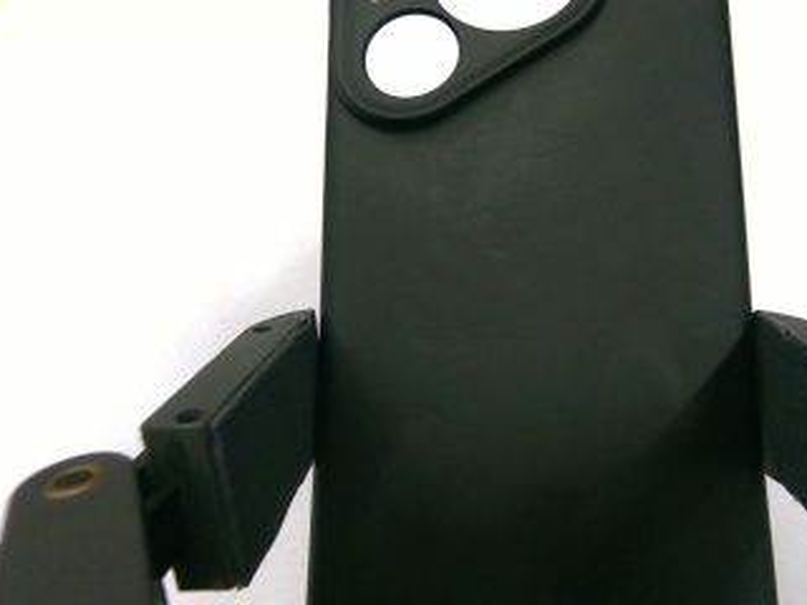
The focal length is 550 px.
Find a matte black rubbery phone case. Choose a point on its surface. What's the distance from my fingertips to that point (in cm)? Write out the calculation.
Where the fingertips would meet: at (533, 339), depth ≈ 11.4 cm
Matte black rubbery phone case: at (540, 449), depth ≈ 8.3 cm
Forward = object depth - fingertip depth = 8.3 - 11.4 = -3.1 cm
Right of the fingertips ≈ -0.1 cm
Down from the fingertips ≈ 1.5 cm
Total distance = √(forward² + right² + down²) = √((-3.1)² + (-0.1)² + 1.5²) = 3.4 cm
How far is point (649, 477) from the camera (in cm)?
8.3
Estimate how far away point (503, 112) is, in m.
0.088
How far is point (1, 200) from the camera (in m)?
0.199
